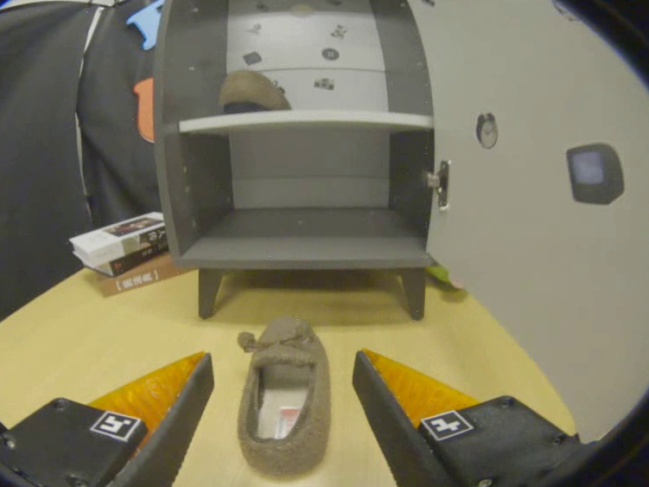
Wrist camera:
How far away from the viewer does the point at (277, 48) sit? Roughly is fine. I'd say 49 cm.
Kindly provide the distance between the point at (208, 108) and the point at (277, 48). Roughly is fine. Approximately 26 cm.
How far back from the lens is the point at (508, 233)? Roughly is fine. The depth is 20 cm.
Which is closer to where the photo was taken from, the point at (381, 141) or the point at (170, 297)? The point at (170, 297) is closer.
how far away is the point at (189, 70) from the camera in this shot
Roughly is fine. Estimated at 32 cm.
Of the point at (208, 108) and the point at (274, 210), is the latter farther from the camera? Yep
